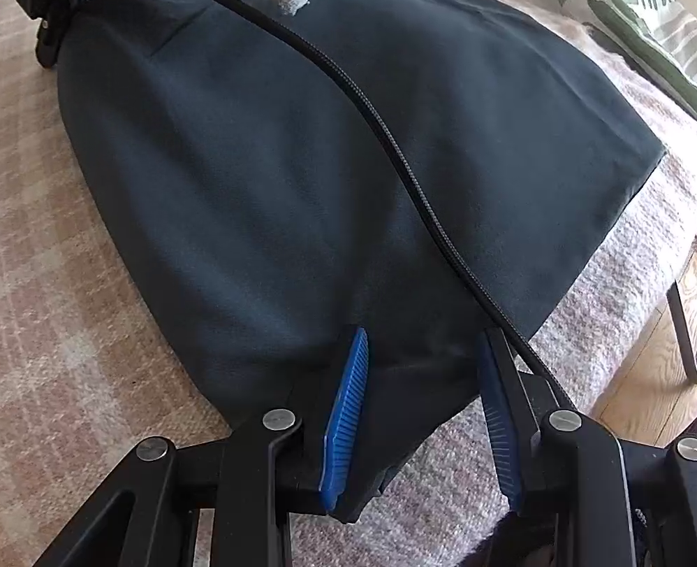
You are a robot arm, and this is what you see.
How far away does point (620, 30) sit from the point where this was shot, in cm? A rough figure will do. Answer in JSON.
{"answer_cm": 39}
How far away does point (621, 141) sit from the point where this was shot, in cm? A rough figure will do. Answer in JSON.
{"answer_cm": 17}
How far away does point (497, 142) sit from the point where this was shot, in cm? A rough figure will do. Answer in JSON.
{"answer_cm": 15}
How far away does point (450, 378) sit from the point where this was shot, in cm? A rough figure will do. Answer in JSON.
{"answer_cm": 12}
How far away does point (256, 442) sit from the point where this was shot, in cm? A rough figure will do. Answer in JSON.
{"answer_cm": 8}
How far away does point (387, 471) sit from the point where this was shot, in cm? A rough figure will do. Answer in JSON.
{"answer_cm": 11}
